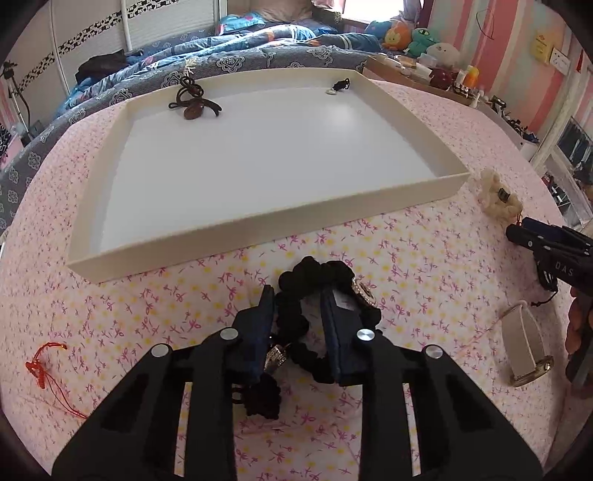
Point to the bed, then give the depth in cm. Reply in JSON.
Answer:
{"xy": [148, 296], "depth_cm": 12.1}

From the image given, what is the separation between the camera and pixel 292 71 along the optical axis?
0.258 metres

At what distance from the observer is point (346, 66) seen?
1.928 ft

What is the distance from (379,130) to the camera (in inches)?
9.36

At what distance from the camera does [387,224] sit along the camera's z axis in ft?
0.546

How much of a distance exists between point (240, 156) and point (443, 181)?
0.176 meters

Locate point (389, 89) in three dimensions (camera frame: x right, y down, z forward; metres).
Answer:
(0.168, -0.266, 0.329)

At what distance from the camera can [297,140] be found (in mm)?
209

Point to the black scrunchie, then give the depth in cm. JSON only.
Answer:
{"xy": [326, 281], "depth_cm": 12.2}

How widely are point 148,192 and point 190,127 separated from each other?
9.8 cm

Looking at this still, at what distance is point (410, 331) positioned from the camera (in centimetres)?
12.3

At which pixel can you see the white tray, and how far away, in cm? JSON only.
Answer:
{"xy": [259, 222], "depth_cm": 12.8}

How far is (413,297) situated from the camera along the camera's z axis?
5.33 inches

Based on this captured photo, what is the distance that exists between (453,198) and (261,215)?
0.194 meters

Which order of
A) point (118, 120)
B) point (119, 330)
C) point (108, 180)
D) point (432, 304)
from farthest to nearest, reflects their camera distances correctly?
point (118, 120) → point (108, 180) → point (432, 304) → point (119, 330)

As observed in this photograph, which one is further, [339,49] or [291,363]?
[339,49]

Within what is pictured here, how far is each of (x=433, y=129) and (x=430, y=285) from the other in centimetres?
25.5

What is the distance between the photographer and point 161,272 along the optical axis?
0.131 metres

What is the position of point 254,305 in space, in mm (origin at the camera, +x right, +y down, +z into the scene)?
(-25, 40, 127)

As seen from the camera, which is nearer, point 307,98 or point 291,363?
point 291,363
